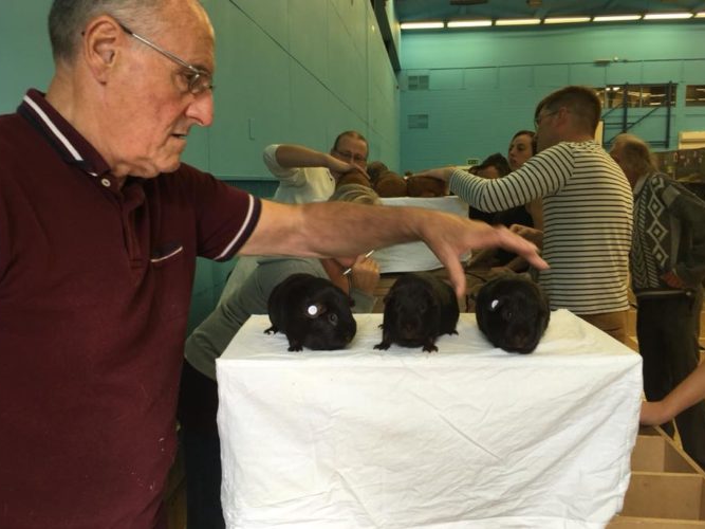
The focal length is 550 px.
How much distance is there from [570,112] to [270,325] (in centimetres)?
155

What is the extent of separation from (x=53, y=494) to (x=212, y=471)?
3.35ft

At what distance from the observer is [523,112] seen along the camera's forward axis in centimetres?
1614

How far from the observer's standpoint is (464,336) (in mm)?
1215

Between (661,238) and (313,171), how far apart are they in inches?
68.8

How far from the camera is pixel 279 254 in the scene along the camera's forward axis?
4.36 feet

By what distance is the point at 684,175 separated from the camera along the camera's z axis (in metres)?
8.22

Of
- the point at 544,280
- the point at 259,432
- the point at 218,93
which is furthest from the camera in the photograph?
the point at 218,93

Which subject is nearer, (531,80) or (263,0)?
(263,0)

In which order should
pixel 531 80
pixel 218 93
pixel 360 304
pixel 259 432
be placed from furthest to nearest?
pixel 531 80
pixel 218 93
pixel 360 304
pixel 259 432

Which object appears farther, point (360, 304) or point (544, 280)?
point (544, 280)

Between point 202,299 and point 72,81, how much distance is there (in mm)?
1840

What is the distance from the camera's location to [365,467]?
1.09 meters

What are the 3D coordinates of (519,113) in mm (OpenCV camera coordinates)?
(4901, -4419, 16142)

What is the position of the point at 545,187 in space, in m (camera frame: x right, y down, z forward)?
(0.69, -0.27, 1.97)

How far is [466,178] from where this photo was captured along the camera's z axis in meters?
2.07

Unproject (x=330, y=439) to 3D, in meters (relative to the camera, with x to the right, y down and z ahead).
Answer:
(-0.04, 0.34, 1.08)

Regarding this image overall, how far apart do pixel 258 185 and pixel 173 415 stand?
2.63 meters

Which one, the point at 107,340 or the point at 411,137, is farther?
the point at 411,137

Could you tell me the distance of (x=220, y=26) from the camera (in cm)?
270

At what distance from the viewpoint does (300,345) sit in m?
1.10

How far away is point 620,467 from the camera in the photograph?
107cm

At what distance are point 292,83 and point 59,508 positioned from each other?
12.6 ft
